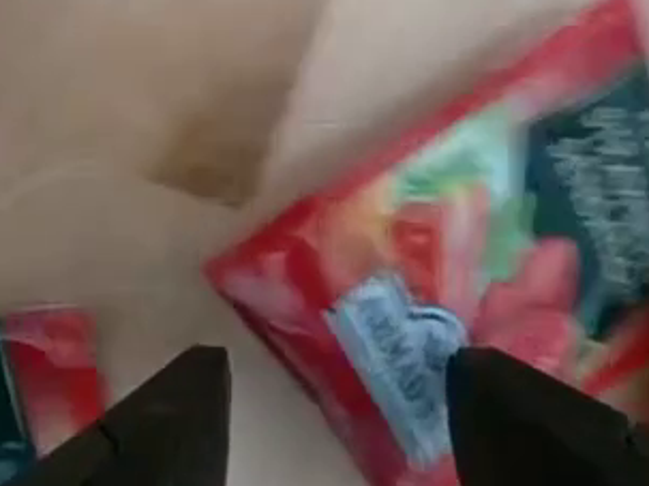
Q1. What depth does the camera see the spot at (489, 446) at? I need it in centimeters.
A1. Somewhere near 9 centimeters.

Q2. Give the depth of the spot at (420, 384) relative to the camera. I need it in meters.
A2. About 0.11 meters from the camera.

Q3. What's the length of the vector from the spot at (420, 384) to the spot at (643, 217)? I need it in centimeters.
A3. I get 5 centimeters.

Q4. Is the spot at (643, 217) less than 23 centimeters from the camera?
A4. yes

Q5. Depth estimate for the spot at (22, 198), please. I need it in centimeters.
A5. I'd say 10 centimeters.

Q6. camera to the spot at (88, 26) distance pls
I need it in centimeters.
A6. Approximately 10 centimeters.

